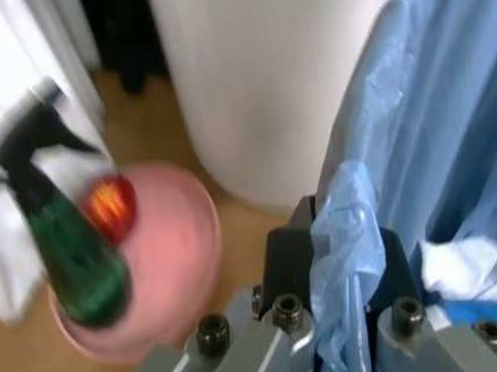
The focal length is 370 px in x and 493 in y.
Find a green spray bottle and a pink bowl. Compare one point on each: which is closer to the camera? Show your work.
Green spray bottle: at (87, 270), depth ≈ 39.4 cm
Pink bowl: at (172, 249), depth ≈ 48.8 cm
Comparison: 39.4 < 48.8
Closer: green spray bottle
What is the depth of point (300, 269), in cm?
11.2
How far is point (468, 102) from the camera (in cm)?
17.9
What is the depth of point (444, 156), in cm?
19.4
